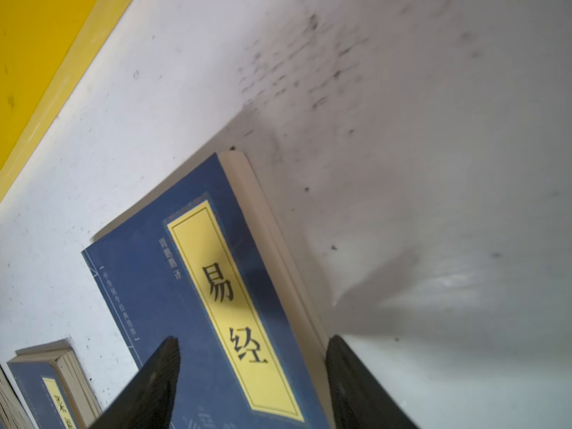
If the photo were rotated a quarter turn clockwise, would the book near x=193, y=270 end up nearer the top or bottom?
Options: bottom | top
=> top
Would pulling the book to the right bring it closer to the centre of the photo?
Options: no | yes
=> yes
